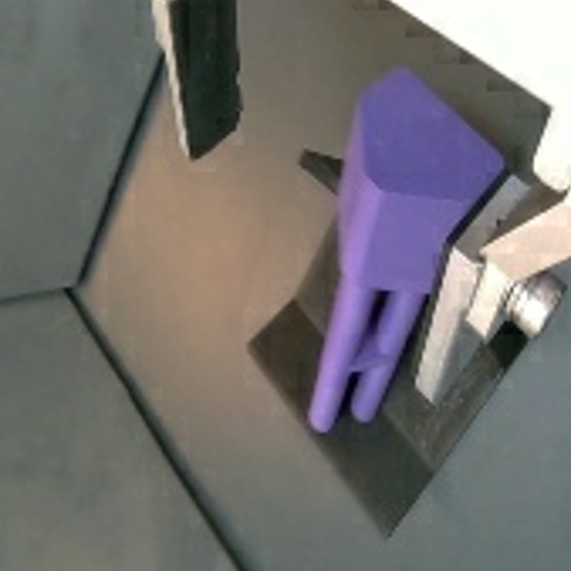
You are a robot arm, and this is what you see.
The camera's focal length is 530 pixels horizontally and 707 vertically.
In the real scene, the spot at (403, 136) and the spot at (113, 552) are separated by 12 inches, point to point.
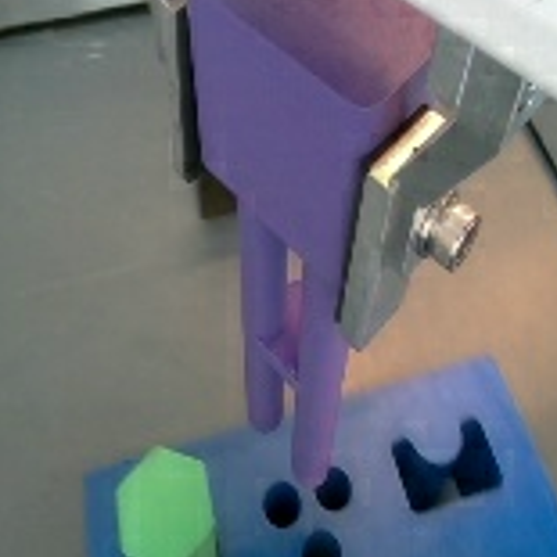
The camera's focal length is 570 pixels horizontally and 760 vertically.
In the real scene, the spot at (199, 476) and the spot at (5, 501) are separated by 6 inches, point to point.
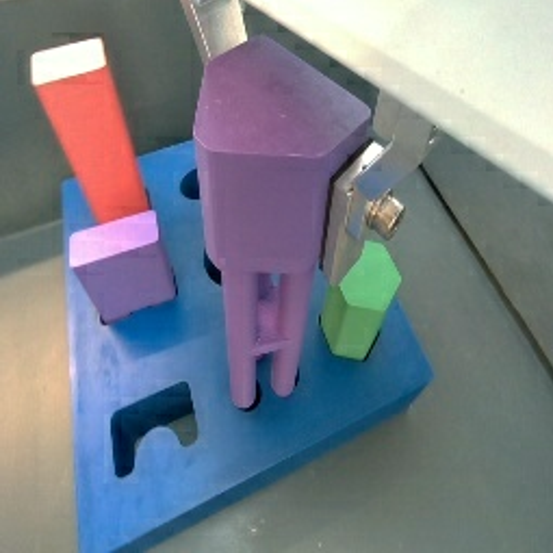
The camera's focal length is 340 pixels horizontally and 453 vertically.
In the real scene, the spot at (354, 207) and the spot at (504, 332) are separated by 11 inches, point to point.
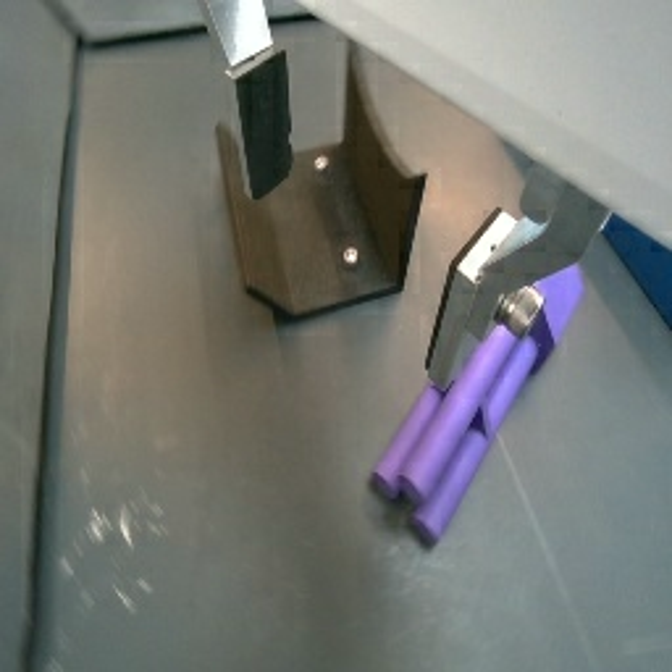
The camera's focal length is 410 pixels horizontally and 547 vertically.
In the real scene, the spot at (90, 450) and the spot at (518, 528) are separated by 9 inches, point to point.
